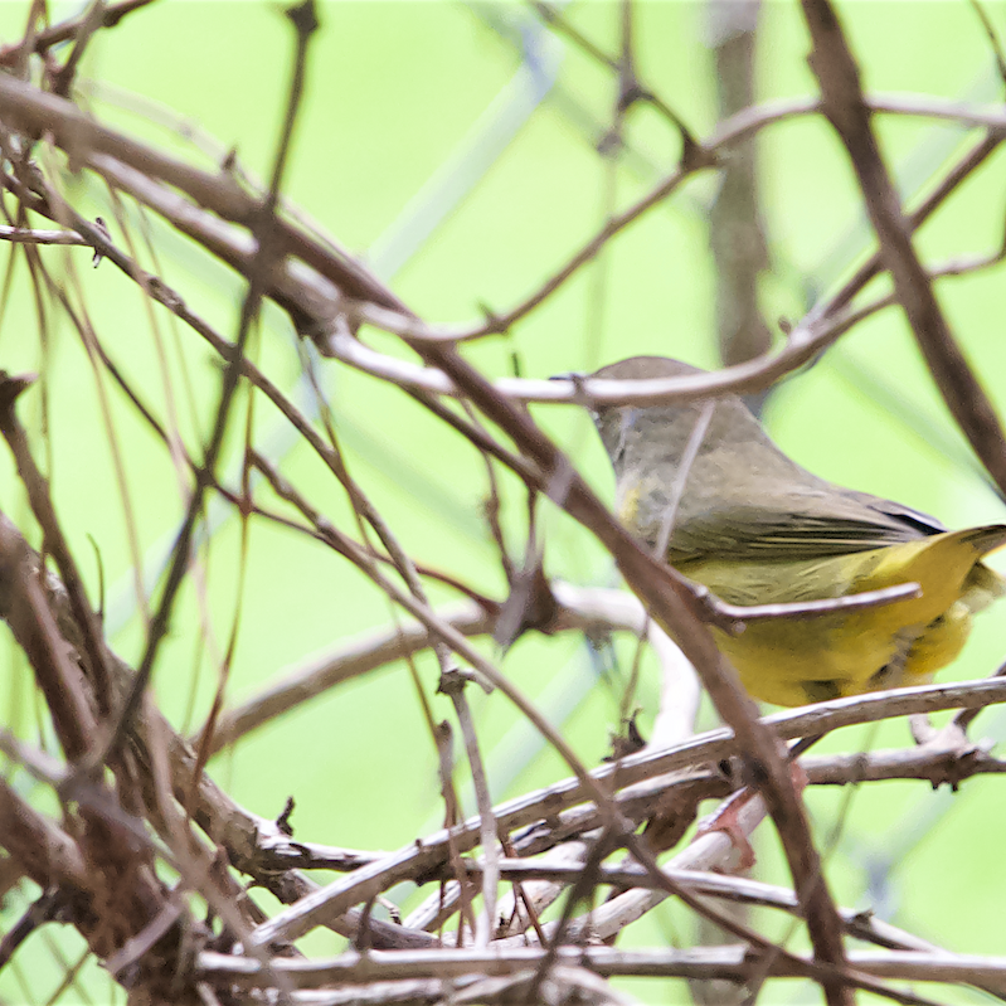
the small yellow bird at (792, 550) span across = 4.4 cm
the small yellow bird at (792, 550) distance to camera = 44.7 cm
